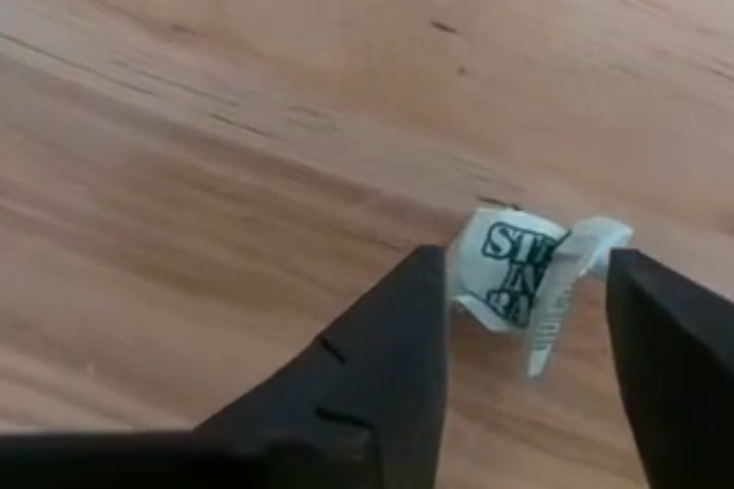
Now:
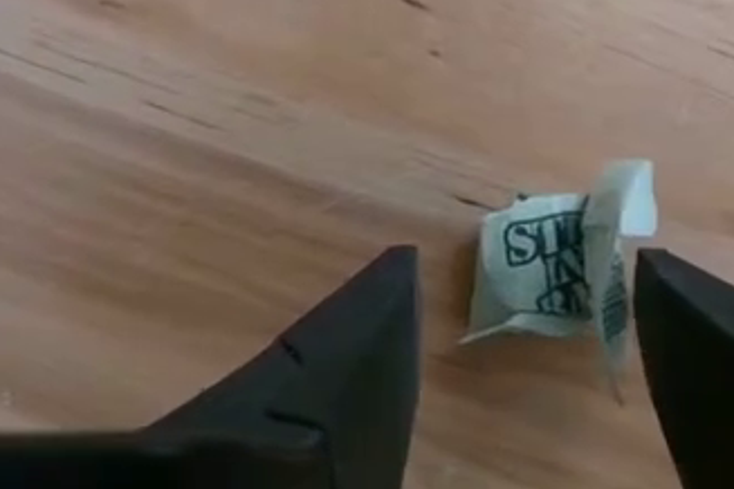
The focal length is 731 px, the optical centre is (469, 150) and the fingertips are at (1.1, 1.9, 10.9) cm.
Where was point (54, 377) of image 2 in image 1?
[131, 352]
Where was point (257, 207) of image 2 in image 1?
[306, 205]
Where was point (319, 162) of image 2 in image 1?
[361, 166]
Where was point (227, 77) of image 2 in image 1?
[281, 92]
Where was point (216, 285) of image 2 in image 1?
[270, 273]
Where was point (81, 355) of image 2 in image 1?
[154, 333]
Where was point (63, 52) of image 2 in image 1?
[140, 71]
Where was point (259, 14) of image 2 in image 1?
[308, 37]
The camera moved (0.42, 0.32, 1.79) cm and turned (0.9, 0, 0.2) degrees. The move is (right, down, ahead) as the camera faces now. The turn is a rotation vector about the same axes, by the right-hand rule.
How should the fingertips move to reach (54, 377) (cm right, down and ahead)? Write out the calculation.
In image 1: (131, 352)
Lens distortion: small
Corrected for the turn = (131, 352) rotated by (-0.9, 0, -0.2) degrees = (130, 366)
Shift in x = 130 - 54 = 76 px
Pixels from centre = 130 - 469 = -339 px
Depth = (focal length * move right - pixels from centre * move ahead) / shift = (731 * 0.42 - (-339) * 1.79) / 76 = (307.02 - (-606.81)) / 76 = 913.83 / 76 = 12.0 cm
Right of the camera = (x - centre x) * depth / focal length = (54 - 469) * 12.0 / 731 = -6.8 cm
Down from the camera = (y - centre y) * depth / focal length = (377 - 150) * 12.0 / 731 = 3.7 cm
Offset = (right, down, depth) - fingertips = (-6.8, 3.7, 12.0) - (1.1, 1.9, 10.9) = (-7.9, 1.8, 1.1) cm
Is that point where the fingertips would close? no
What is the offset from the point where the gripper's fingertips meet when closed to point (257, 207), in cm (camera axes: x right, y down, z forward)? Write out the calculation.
In image 1: (306, 205)
Lens distortion: small
Corrected for the turn = (306, 205) rotated by (-0.9, 0, -0.2) degrees = (306, 217)
Shift in x = 306 - 257 = 49 px
Pixels from centre = 306 - 469 = -163 px
Depth = (focal length * move right - pixels from centre * move ahead) / shift = (731 * 0.42 - (-163) * 1.79) / 49 = (307.02 - (-291.77)) / 49 = 598.79 / 49 = 12.2 cm
Right of the camera = (x - centre x) * depth / focal length = (257 - 469) * 12.2 / 731 = -3.5 cm
Down from the camera = (y - centre y) * depth / focal length = (207 - 150) * 12.2 / 731 = 1.0 cm
Offset = (right, down, depth) - fingertips = (-3.5, 1.0, 12.2) - (1.1, 1.9, 10.9) = (-4.6, -0.9, 1.3) cm
Is that point where the fingertips would close? no
